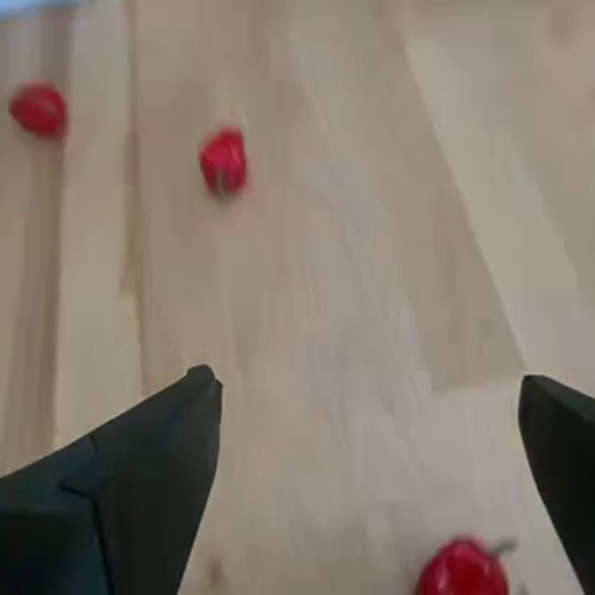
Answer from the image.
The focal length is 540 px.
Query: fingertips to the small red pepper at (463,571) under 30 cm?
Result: Yes.
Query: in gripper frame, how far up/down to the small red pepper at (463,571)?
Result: Down 11.6 cm.
